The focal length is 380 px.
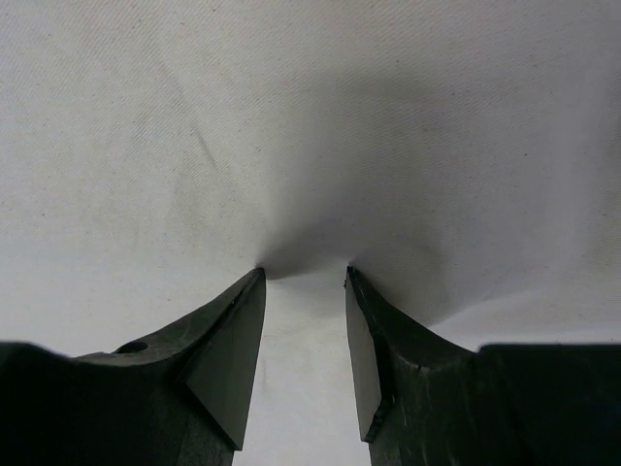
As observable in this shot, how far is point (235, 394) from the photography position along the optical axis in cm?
10.2

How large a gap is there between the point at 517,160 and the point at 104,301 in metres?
0.18

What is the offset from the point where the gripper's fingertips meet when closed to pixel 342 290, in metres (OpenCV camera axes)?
(0.015, 0.005, 0.001)

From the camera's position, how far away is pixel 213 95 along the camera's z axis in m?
0.11

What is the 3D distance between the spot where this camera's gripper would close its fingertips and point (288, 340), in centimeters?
4.3

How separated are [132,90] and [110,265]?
0.268 ft

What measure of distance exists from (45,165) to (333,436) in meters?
0.21

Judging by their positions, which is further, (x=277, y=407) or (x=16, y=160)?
(x=277, y=407)

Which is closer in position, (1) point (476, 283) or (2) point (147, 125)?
(2) point (147, 125)

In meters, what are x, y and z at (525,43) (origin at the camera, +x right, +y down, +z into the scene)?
(0.049, -0.044, 0.089)

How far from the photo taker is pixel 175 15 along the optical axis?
0.09 m

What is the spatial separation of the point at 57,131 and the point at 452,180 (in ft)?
0.41

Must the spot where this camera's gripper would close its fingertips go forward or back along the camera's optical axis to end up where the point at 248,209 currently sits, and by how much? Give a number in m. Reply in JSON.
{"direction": "back", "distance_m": 0.018}

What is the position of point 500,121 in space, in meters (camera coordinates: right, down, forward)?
(0.049, -0.029, 0.101)

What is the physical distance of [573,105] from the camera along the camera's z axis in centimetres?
9.6

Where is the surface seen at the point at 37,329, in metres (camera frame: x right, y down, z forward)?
(-0.148, 0.052, 0.199)

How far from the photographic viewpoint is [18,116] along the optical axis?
0.12 m

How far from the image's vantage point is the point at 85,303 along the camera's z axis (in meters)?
0.18

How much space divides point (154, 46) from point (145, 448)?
94 millimetres

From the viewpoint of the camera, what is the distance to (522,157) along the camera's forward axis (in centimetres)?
10.7

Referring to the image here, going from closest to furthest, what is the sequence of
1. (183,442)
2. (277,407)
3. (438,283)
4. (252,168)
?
(183,442) < (252,168) < (438,283) < (277,407)

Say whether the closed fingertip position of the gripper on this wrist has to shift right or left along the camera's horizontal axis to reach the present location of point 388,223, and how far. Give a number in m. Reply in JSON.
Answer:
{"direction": "right", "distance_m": 0.029}

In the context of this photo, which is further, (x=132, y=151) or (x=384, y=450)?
(x=132, y=151)

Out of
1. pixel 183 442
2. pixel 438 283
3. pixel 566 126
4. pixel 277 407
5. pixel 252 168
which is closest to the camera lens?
pixel 183 442

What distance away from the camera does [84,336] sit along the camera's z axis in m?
0.20

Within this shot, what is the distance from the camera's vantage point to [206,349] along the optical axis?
0.08m

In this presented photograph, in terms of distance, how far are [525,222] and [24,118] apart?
16.1 centimetres
